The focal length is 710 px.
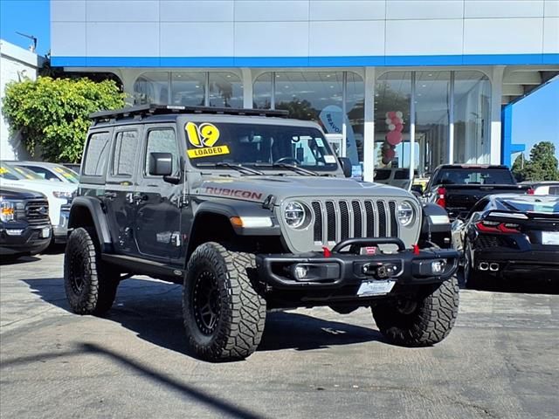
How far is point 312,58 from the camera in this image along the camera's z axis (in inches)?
826

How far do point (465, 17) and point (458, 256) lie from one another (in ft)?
53.2

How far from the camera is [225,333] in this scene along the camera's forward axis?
5.43 m

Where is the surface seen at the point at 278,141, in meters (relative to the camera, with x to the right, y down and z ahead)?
(-0.01, -0.68, 7.06)

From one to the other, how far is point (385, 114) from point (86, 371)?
61.1 ft

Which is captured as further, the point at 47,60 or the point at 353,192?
the point at 47,60

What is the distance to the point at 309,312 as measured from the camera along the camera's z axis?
810 centimetres

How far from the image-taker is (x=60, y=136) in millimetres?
21672

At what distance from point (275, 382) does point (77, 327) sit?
2899 millimetres

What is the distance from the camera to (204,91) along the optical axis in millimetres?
23812

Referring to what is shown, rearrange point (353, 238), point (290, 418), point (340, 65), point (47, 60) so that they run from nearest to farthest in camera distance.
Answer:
1. point (290, 418)
2. point (353, 238)
3. point (340, 65)
4. point (47, 60)

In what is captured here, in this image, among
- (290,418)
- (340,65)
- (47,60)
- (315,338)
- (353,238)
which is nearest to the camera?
(290,418)

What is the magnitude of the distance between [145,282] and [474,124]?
1590 centimetres

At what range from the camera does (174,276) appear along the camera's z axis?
6.51 metres

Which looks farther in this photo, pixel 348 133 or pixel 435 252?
pixel 348 133

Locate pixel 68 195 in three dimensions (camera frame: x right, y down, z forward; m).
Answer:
(-4.14, -0.28, 13.84)

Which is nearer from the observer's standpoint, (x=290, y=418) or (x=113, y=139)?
(x=290, y=418)

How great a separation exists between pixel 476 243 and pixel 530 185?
210 inches

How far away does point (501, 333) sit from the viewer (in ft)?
23.1

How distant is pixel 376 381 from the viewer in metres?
5.33

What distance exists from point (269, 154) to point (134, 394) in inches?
112

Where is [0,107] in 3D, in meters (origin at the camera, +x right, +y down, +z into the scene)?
(-8.82, -3.22, 22.31)

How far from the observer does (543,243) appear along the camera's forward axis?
890 centimetres
